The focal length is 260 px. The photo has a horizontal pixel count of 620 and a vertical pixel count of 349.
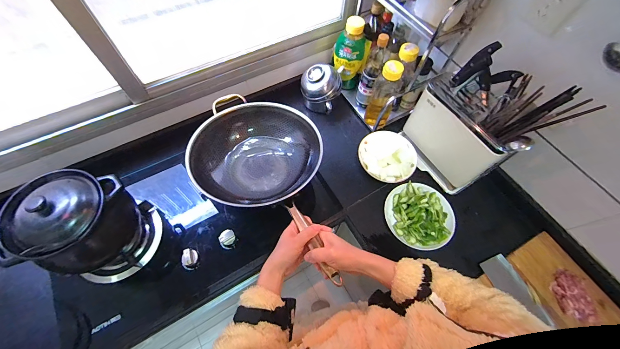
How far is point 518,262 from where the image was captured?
2.335 ft

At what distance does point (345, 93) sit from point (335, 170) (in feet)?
1.078

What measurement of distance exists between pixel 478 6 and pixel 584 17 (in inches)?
7.81

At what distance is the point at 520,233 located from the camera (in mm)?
753

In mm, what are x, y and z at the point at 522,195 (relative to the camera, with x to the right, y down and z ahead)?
(632, 61, 778)

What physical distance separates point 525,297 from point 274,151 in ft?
2.472

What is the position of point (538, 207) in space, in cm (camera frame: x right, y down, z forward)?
(65.8, 9.4, 75.5)

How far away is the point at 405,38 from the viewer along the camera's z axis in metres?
0.876

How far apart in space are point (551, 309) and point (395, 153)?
549mm

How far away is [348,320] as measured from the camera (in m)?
0.382

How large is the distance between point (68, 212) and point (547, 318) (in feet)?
3.599

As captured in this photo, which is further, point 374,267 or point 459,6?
point 459,6

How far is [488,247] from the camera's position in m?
0.729

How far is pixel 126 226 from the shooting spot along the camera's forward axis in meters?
0.677

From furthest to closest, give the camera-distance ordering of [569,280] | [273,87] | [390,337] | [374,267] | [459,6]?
[273,87] > [569,280] > [459,6] > [374,267] > [390,337]

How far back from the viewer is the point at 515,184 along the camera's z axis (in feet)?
2.580

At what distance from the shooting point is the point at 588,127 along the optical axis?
0.605m

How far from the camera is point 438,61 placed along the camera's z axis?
0.826 m

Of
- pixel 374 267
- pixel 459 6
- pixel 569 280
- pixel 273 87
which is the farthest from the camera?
pixel 273 87

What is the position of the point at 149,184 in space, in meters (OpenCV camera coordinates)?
(-0.691, 0.043, 1.127)

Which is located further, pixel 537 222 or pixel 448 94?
pixel 537 222

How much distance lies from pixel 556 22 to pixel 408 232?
0.573 meters

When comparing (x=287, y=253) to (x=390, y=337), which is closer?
(x=390, y=337)
